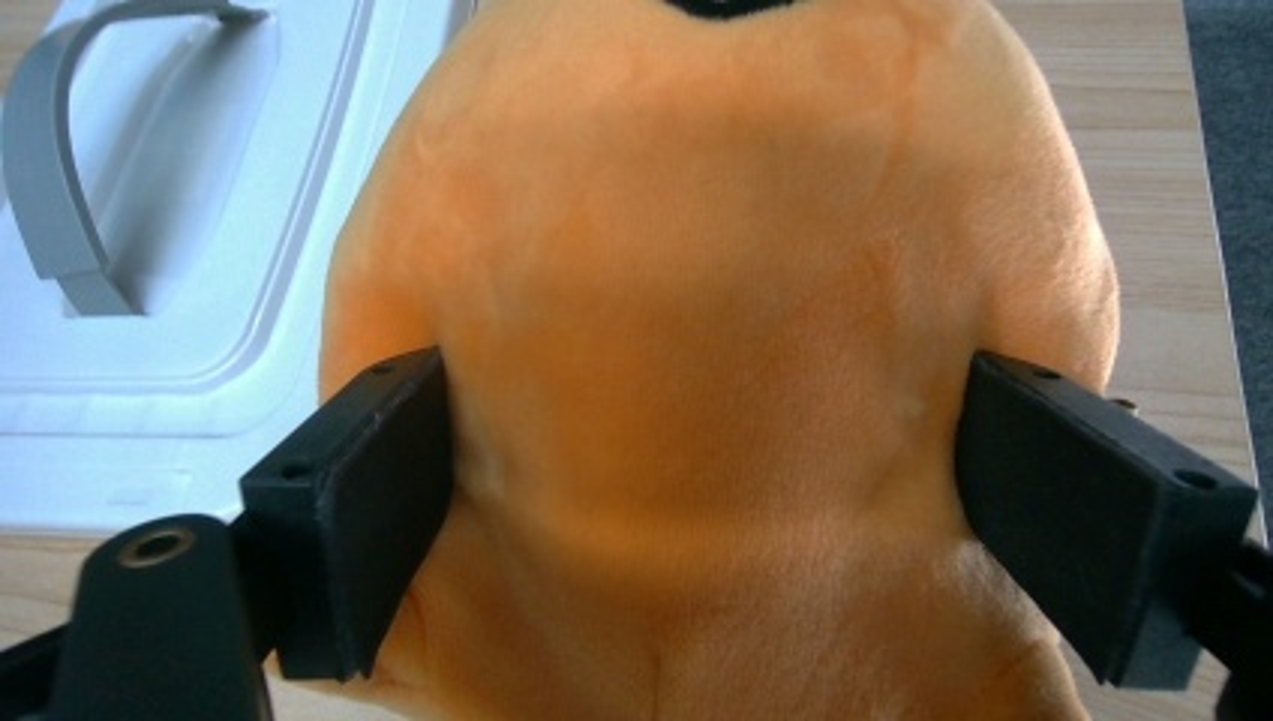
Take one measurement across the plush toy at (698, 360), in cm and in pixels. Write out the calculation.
Actual size: about 12.0 cm
Edges: (322, 360), (1112, 360)
Size in the image = 1112 - 322 = 790 px
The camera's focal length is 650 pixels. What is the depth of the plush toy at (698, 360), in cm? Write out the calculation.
Depth = focal length * actual size / size in the image = 650 * 12.0 / 790 = 9.9 cm
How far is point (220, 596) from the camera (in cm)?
5.6
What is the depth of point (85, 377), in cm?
18.9
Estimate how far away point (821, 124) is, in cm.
9.5
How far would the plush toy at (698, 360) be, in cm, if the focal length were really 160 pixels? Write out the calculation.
Depth = focal length * actual size / size in the image = 160 * 12.0 / 790 = 2.4 cm
